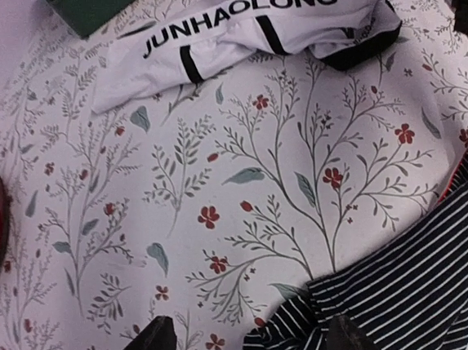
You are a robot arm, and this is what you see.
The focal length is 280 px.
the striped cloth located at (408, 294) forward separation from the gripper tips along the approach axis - 4 cm.
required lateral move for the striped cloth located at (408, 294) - Right.
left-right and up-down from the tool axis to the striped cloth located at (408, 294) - Right: 10 cm and down: 3 cm.
